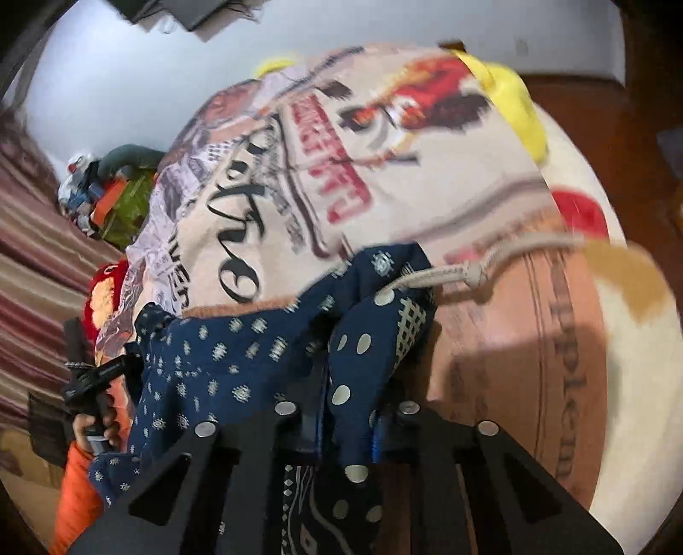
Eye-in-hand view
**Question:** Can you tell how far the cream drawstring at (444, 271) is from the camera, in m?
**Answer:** Approximately 0.10 m

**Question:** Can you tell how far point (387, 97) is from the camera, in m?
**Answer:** Approximately 0.23 m

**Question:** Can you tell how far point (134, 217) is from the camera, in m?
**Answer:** Approximately 1.11 m

